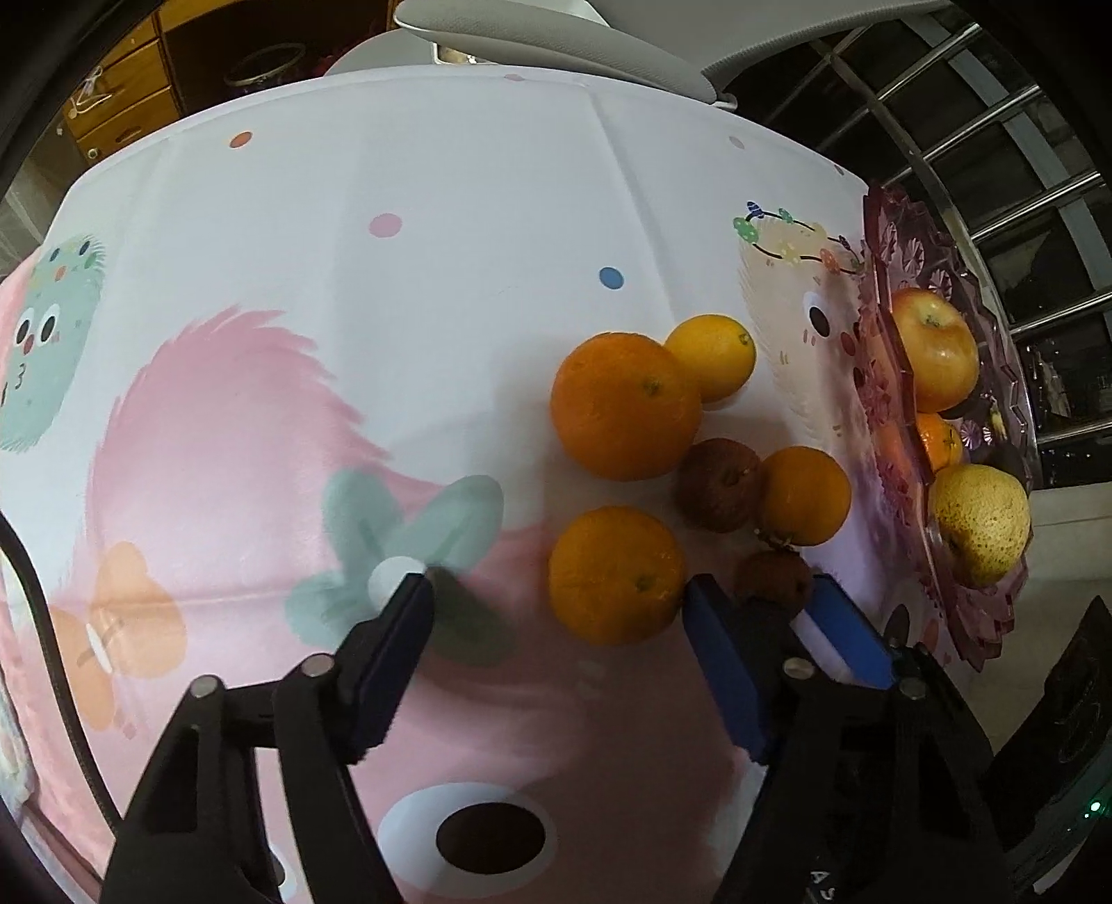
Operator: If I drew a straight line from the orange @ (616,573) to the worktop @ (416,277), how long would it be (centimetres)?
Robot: 12 cm
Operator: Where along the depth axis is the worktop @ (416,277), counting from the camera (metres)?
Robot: 0.13 m
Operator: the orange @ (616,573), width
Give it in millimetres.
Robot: 38 mm
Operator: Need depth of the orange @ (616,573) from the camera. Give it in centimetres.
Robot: 11 cm
